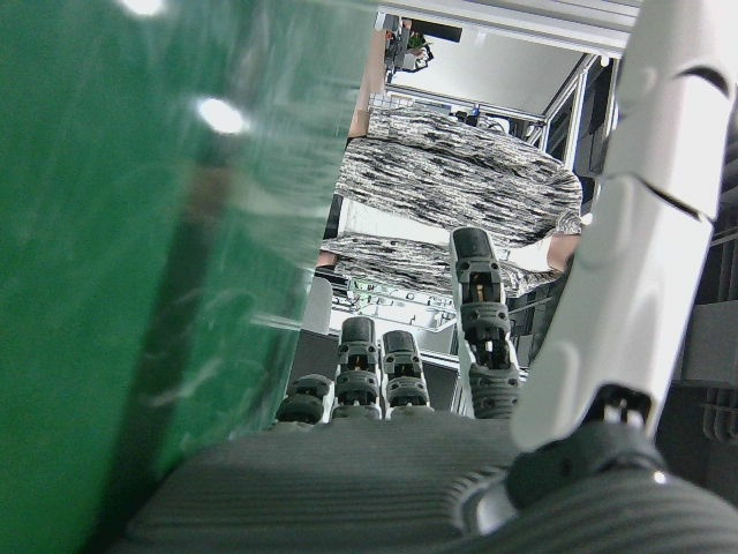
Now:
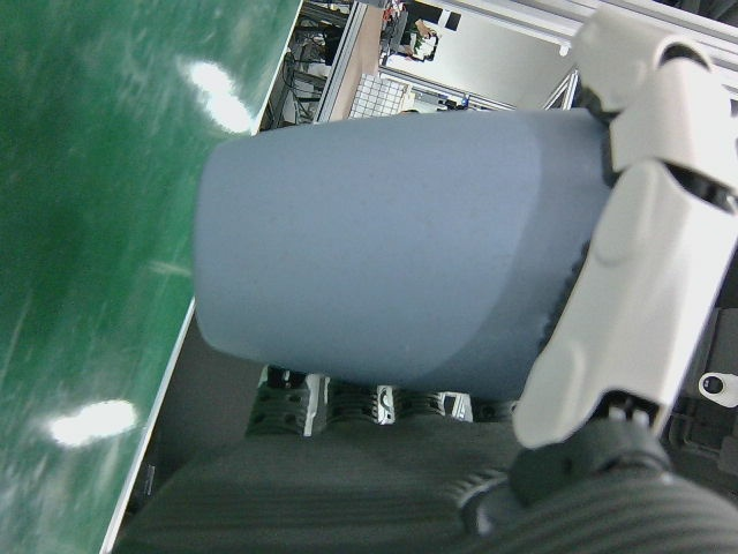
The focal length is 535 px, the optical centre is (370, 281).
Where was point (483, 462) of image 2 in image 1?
on the gripper
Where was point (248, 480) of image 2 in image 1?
on the gripper
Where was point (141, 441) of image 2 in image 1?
hidden
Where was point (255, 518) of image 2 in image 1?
on the gripper
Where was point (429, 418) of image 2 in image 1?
on the gripper
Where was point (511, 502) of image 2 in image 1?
on the gripper
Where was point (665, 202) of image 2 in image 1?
moved
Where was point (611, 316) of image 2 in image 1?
moved
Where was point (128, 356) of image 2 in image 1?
hidden
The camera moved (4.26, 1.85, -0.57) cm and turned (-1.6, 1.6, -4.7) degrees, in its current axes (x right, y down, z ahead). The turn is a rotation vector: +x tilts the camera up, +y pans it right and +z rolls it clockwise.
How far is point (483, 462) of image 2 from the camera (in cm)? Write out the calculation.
In image 1: it moves with the camera, so can't triangulate
Estimated depth: about 8.4 cm
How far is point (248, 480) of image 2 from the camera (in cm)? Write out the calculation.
In image 1: it moves with the camera, so can't triangulate
Estimated depth: about 8.2 cm
